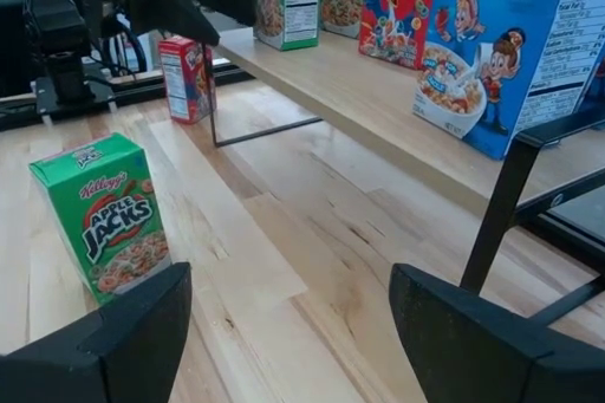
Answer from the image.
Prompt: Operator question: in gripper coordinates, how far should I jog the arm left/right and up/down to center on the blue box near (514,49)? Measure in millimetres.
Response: Right 105 mm and up 66 mm.

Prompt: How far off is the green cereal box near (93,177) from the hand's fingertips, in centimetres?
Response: 20.5 cm.

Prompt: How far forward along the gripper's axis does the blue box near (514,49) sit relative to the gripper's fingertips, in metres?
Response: 0.091 m.

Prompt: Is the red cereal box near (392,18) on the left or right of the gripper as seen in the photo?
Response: Right.

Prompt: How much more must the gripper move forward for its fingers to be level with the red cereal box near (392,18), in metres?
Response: 0.257 m.

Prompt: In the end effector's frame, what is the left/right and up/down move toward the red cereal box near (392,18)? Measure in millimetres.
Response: Right 101 mm and up 99 mm.

